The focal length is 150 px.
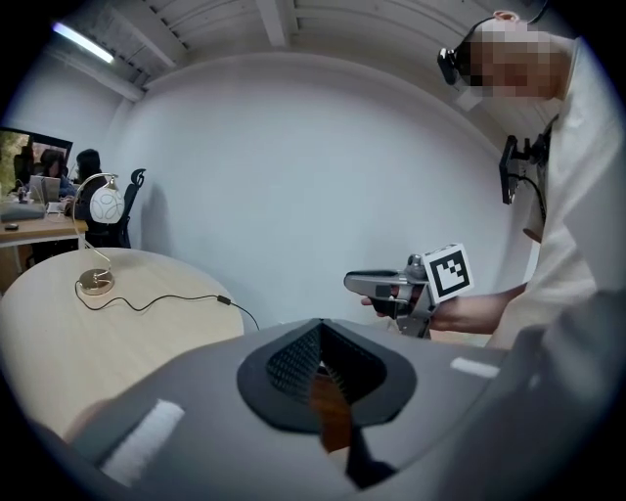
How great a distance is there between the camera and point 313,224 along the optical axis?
0.957 metres

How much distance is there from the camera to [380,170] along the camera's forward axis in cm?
89.3

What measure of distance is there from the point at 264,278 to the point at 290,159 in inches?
33.95

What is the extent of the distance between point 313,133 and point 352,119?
31.8 cm

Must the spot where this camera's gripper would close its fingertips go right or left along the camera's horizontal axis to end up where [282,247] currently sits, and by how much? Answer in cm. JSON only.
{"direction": "left", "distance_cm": 23.2}

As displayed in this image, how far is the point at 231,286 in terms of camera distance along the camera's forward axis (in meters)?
1.039

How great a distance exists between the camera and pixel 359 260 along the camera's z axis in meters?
0.960

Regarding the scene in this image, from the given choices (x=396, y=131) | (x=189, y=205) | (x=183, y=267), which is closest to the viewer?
(x=183, y=267)

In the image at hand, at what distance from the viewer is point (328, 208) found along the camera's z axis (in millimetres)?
942

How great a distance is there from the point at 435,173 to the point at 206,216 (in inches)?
71.02

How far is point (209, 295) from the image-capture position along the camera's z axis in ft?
1.870

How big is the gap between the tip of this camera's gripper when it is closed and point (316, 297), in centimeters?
94.1

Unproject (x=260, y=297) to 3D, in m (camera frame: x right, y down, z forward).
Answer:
(-0.406, 0.364, 1.032)

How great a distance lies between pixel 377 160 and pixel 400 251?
0.652 m

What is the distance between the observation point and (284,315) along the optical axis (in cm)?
103.5

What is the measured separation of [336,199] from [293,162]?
0.392m

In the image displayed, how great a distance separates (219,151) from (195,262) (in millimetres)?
949

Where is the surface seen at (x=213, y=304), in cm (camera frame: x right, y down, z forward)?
(-42.3, 23.2, 52.4)

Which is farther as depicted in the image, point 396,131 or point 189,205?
point 189,205

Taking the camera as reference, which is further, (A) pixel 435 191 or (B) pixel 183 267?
(A) pixel 435 191

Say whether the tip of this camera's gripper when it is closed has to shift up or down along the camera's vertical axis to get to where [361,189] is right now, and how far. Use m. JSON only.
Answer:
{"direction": "up", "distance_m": 0.451}

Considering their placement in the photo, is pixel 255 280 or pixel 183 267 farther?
pixel 255 280

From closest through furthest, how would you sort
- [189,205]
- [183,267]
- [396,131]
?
[183,267] → [396,131] → [189,205]

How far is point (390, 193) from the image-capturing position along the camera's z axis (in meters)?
0.904

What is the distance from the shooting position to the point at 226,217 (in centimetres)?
99.1

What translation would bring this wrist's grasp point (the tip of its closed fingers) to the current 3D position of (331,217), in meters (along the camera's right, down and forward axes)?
(0.096, -0.260, 0.836)

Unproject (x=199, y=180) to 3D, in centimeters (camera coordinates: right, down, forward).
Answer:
(-96.8, -57.4, 97.8)
